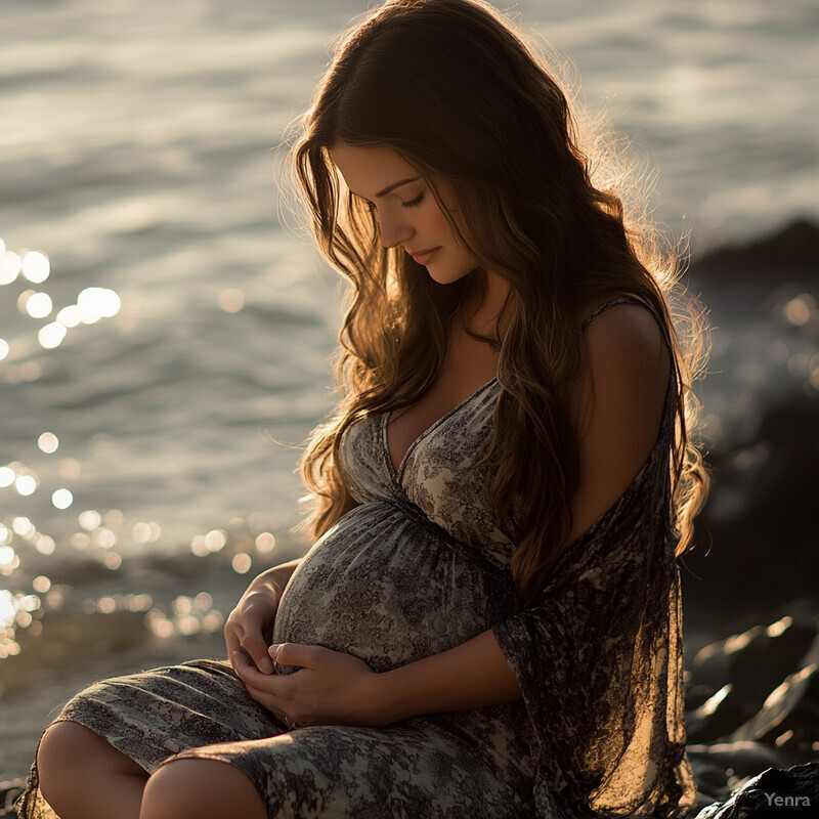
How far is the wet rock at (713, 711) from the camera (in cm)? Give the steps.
Endpoints: (687, 739), (738, 701)
True size ≈ 20.0 cm
Size in pixels = √((738 - 687)² + (739 - 701)²) = 64 px
Focal length ≈ 1250 px
Depth = focal length × true size / size in pixels = 1250 × 20.0 / 64 = 390.6 cm
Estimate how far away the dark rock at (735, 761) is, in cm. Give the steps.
Endpoints: (686, 747), (796, 762)
True size ≈ 30.7 cm
Size in pixels = √((796 - 686)² + (762 - 747)²) = 111 px
Depth = focal length × true size / size in pixels = 1250 × 30.7 / 111 = 345.7 cm
